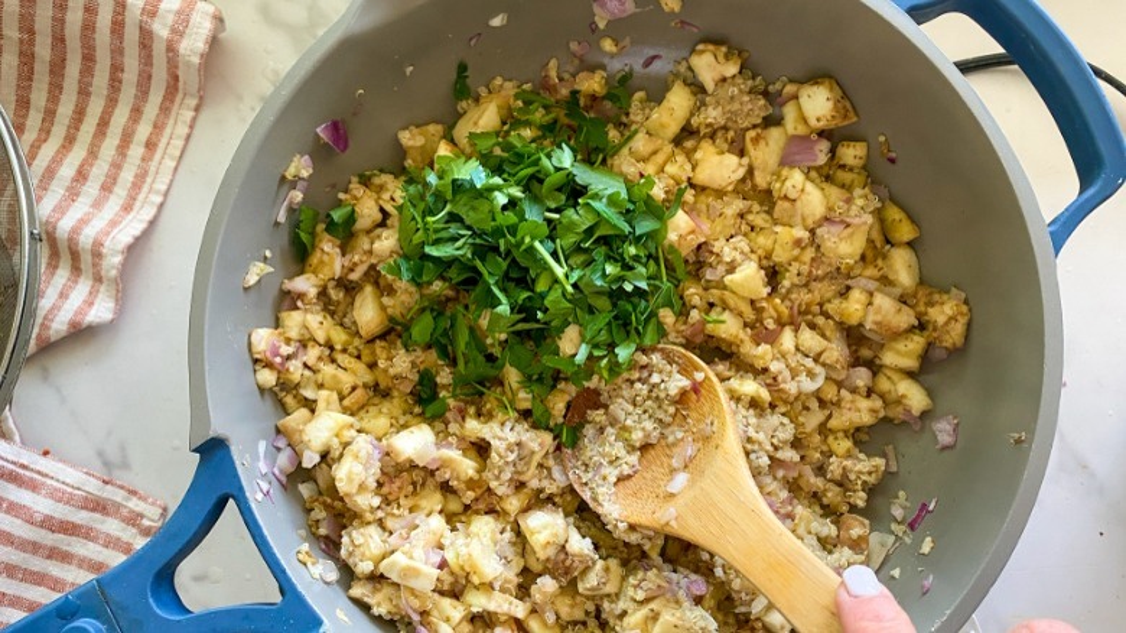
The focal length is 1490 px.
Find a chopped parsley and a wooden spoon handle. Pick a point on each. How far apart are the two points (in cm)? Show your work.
Chopped parsley: pixel (533, 266), depth: about 49.0 cm
Wooden spoon handle: pixel (767, 552), depth: about 47.6 cm
Offset in the image plane: about 11.9 cm
Depth offset = 49.0 - 47.6 = 1.4 cm
Distance = sqrt(offset in the image plane^2 + depth offset^2) = sqrt(11.9^2 + 1.4^2) = 12.0 cm
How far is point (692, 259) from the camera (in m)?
0.518
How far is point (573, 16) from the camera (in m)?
0.516
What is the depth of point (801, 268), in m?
0.514
